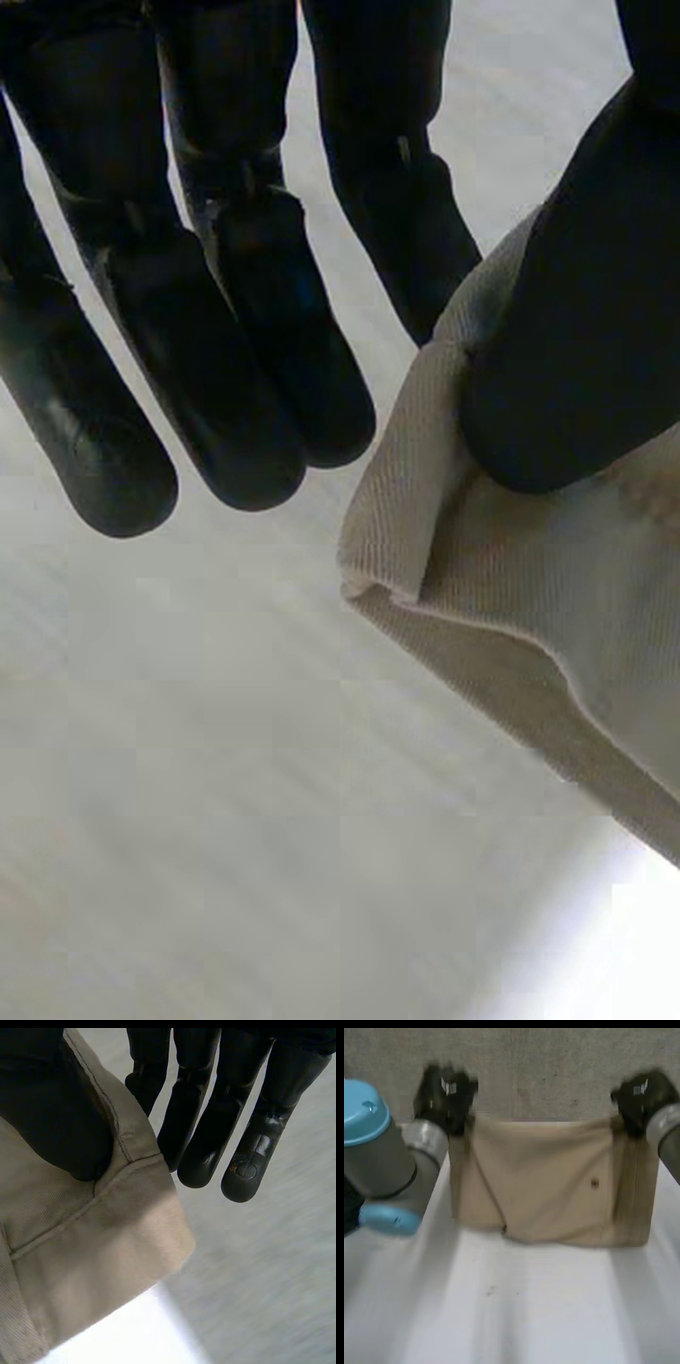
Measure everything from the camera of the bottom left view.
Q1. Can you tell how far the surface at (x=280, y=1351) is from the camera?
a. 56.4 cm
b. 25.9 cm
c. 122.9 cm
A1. a

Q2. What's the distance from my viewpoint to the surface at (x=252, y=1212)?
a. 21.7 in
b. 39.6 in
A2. a

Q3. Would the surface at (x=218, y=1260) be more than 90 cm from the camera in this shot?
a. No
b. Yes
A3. a

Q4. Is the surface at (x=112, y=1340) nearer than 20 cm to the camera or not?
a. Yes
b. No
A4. b

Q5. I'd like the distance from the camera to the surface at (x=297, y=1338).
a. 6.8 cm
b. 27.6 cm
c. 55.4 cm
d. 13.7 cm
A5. c

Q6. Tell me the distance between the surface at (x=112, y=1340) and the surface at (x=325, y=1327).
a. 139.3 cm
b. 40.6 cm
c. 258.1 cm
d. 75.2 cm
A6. b

